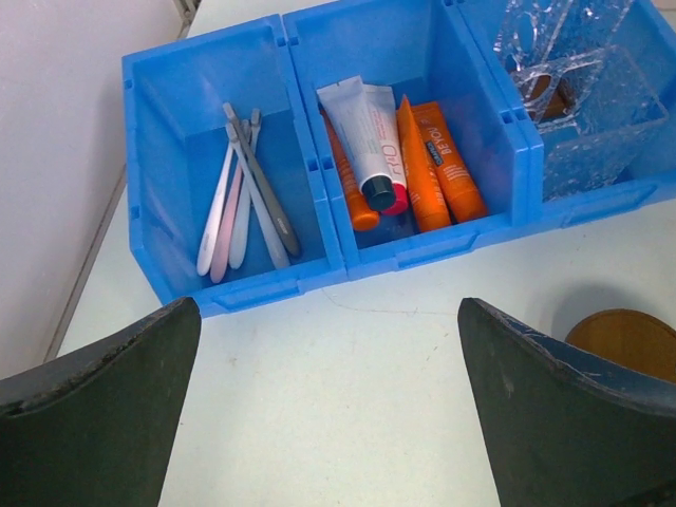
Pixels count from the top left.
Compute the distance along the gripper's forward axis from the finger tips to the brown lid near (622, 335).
3.9 inches.
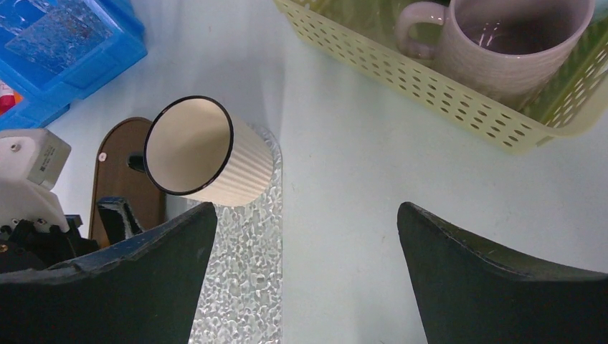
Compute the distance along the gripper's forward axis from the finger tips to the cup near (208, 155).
5.5 inches.
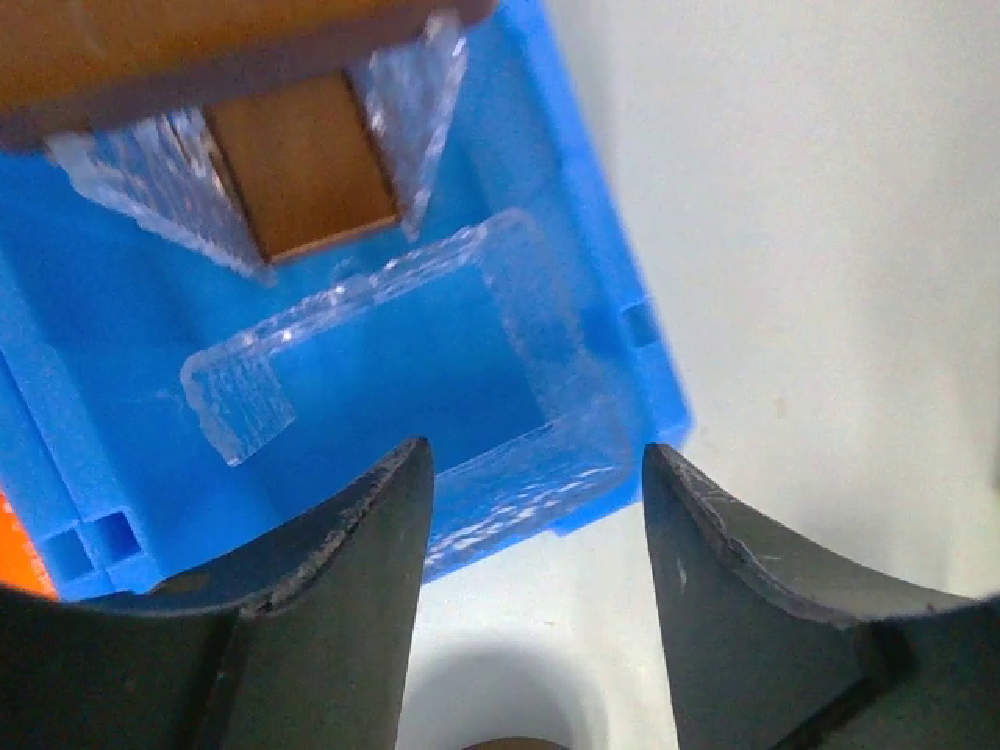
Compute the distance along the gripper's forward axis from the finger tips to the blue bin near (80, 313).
1.7 inches.
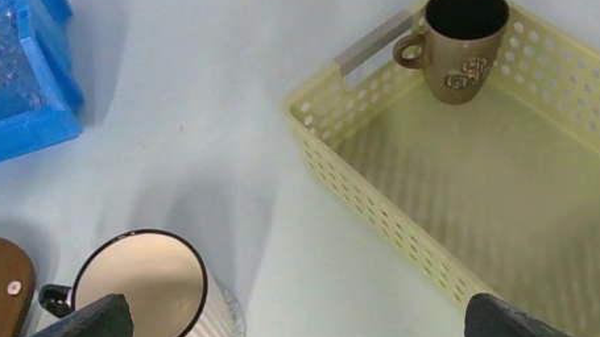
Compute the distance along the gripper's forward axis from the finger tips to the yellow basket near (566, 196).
9.4 inches.
